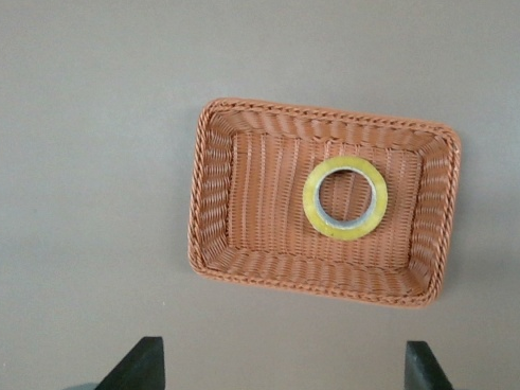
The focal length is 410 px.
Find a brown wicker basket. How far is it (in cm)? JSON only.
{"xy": [252, 235], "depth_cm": 61.0}
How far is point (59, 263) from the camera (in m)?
0.640
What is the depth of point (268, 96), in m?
0.592
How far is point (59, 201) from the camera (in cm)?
63.0
